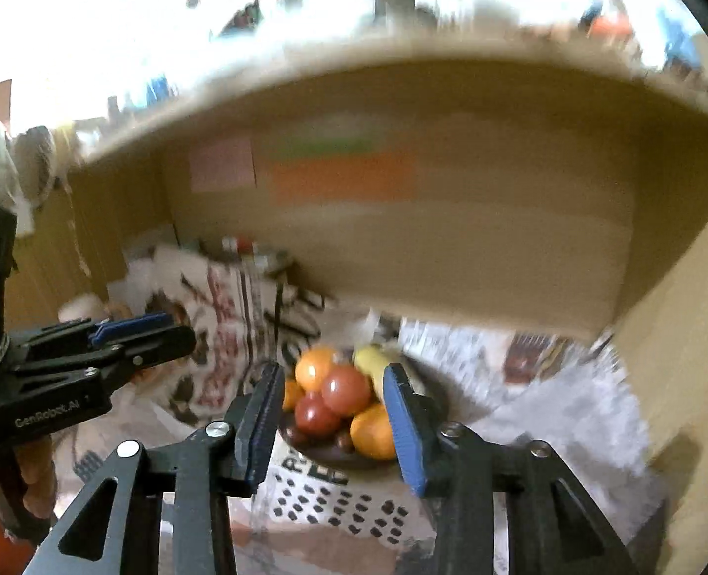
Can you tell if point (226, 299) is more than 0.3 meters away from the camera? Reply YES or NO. YES
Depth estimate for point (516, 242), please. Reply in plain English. Somewhere near 0.348 meters.
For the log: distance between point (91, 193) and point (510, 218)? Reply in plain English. The distance is about 0.618 meters.
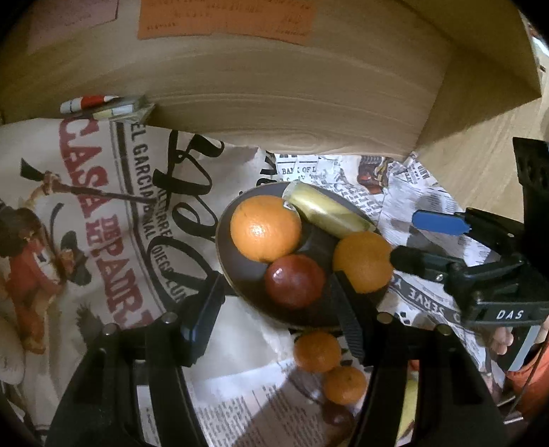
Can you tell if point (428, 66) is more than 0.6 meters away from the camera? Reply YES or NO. NO
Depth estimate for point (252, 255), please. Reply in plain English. Somewhere near 0.189 meters.
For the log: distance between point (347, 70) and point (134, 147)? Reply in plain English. The distance is about 0.291 meters.
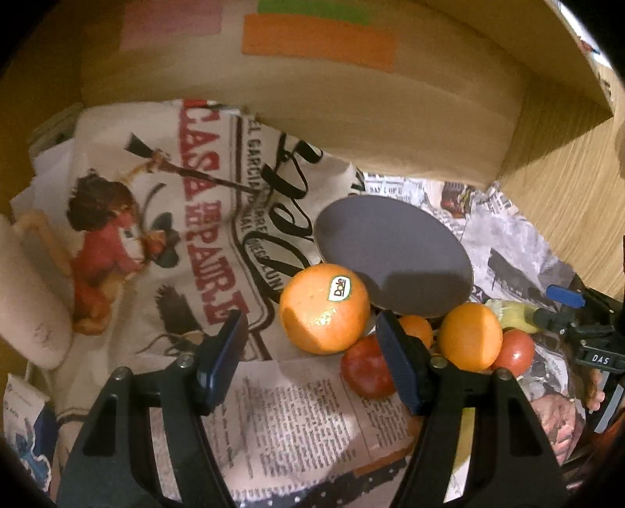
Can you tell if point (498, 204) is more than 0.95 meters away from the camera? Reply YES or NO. NO
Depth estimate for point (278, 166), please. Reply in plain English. Somewhere near 0.238 meters.
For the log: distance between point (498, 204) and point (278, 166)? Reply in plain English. The distance is about 0.466 meters.
